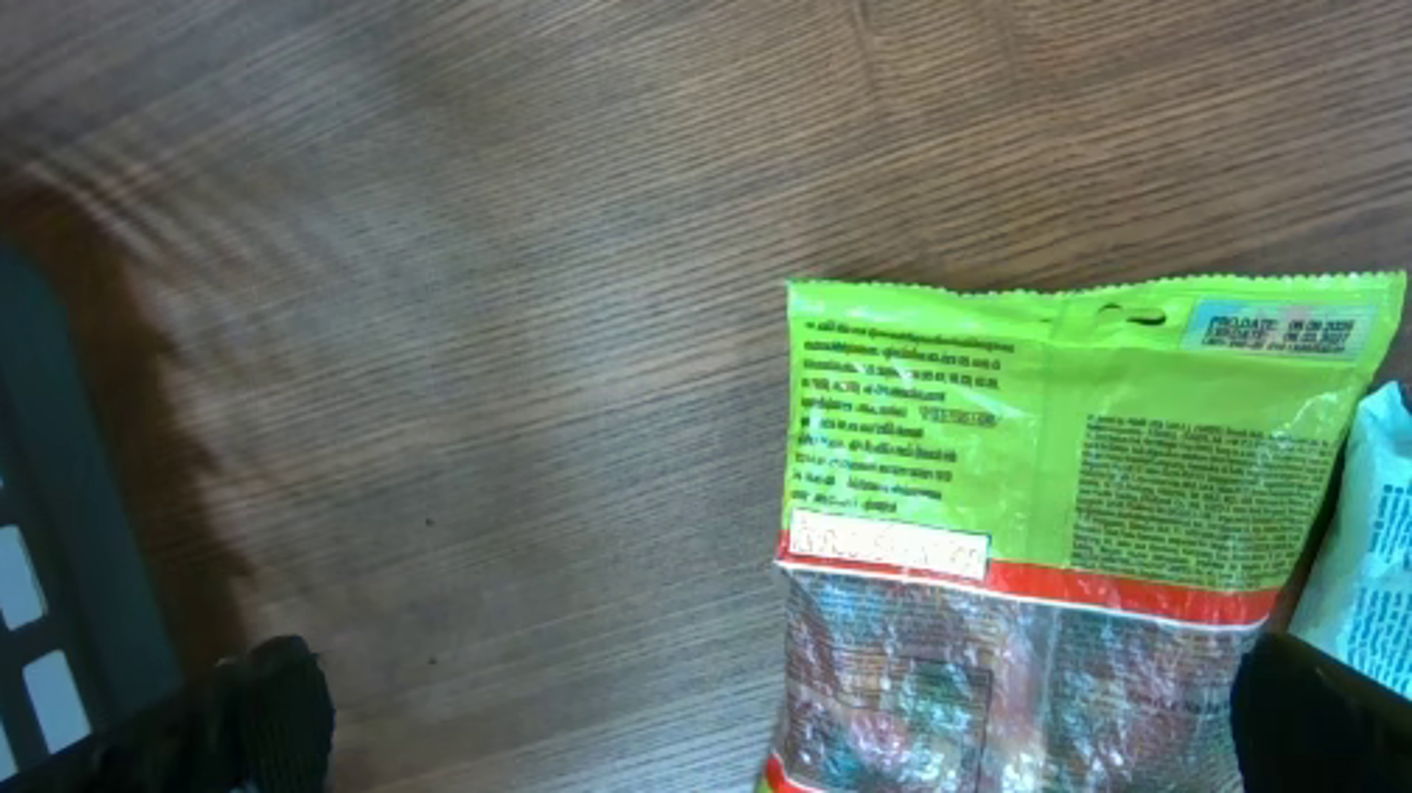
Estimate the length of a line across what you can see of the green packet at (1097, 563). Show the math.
Real size: about 12.2 cm
Edge pixels: (780, 539), (1283, 577)
Apparent size = sqrt((1283 - 780)^2 + (577 - 539)^2) = 504 px
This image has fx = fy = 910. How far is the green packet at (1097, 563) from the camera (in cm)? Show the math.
Distance = focal length * real size / apparent size = 910 * 12.2 / 504 = 22.0 cm
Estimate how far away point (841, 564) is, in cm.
23.2
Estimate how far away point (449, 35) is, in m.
0.258
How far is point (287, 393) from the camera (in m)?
0.279
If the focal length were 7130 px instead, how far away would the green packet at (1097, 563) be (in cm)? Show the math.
Distance = focal length * real size / apparent size = 7130 * 12.2 / 504 = 172.6 cm
